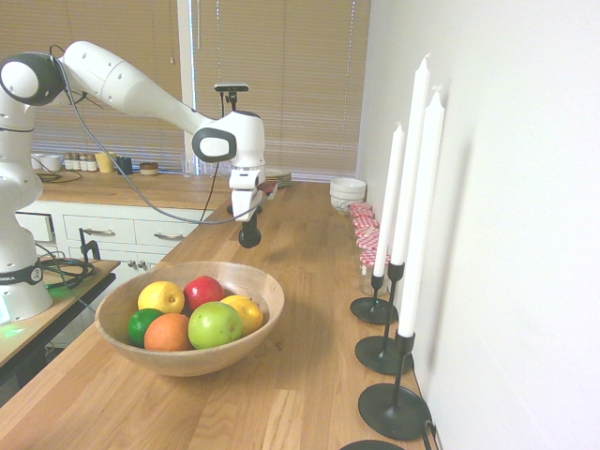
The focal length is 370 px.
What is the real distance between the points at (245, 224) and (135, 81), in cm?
41.5
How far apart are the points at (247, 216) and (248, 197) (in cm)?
4.6
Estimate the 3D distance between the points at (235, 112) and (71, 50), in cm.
36.5
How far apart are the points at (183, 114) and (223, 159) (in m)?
0.187
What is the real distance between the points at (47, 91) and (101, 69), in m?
0.119
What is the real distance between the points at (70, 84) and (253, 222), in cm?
53.1
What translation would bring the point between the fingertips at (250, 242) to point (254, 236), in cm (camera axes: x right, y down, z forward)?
0.8, -1.5, 2.0
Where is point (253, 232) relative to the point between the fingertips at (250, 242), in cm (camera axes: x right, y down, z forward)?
0.6, -2.6, 1.6
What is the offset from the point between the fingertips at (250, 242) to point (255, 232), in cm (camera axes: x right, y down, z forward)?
1.1, -2.6, 1.5
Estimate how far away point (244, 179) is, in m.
0.884
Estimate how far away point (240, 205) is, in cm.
88.2
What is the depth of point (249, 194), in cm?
87.9
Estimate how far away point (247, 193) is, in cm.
88.0
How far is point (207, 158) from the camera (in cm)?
88.5
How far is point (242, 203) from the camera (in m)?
0.881
